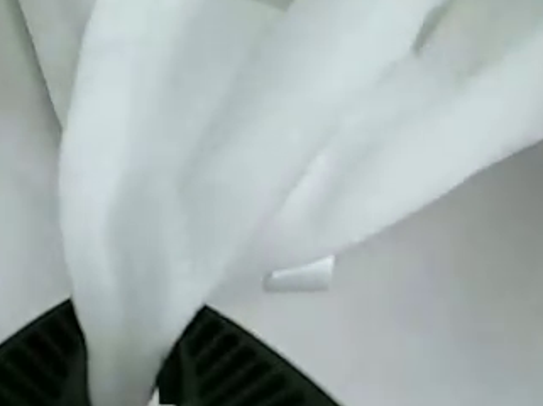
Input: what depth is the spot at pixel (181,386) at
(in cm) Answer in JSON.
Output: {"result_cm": 11.5}
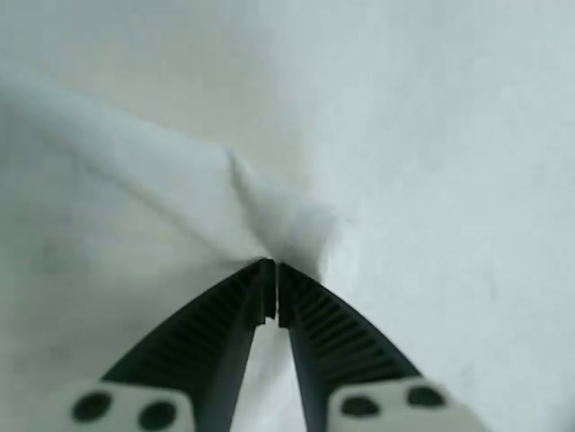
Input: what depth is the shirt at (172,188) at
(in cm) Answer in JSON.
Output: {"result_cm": 13.3}
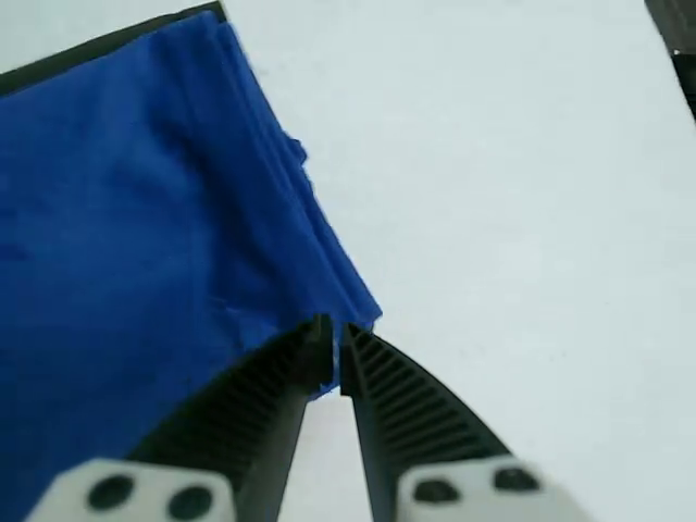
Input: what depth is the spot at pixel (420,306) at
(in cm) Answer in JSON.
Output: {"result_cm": 24.5}
